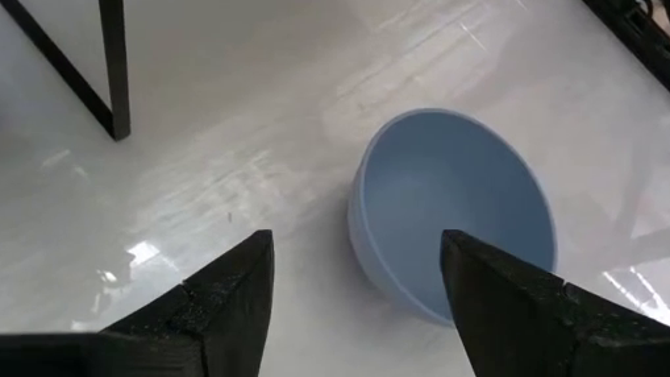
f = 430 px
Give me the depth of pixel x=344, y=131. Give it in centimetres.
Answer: 35.3
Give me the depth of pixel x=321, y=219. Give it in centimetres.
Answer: 31.5
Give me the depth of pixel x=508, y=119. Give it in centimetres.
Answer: 44.1
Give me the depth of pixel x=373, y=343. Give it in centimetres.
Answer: 29.7
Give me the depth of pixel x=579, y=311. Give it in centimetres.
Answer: 6.6
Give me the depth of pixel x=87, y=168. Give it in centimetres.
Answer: 26.1
